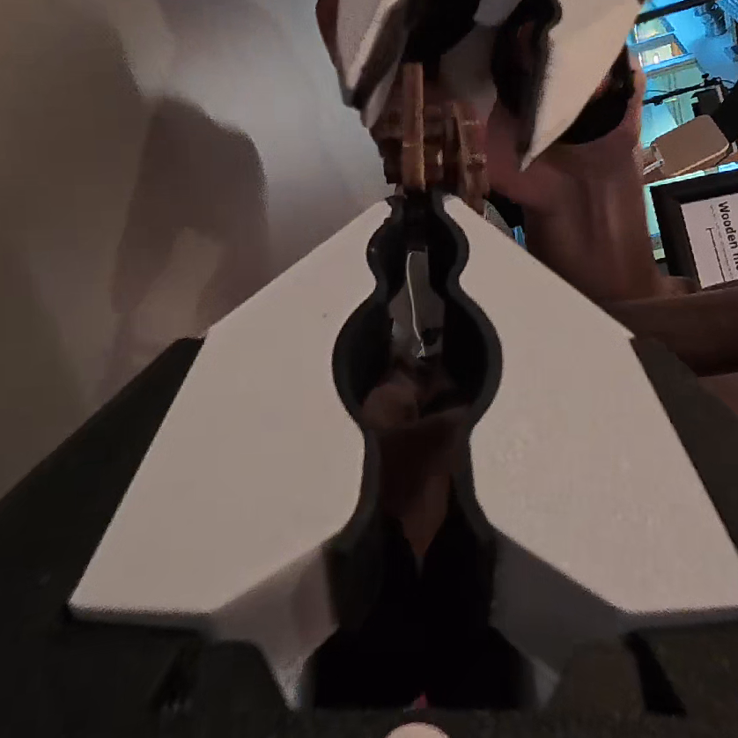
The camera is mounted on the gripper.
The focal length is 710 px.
Give me the depth of point (x=712, y=134). Measure in centimetres. 234.0
Does point (x=429, y=351) fall at a range of less than 50 cm from the camera? Write 1 for yes and 0 for no. 1
How far does point (x=659, y=452) lie from the point of view of this shot in centimetres? 7.9
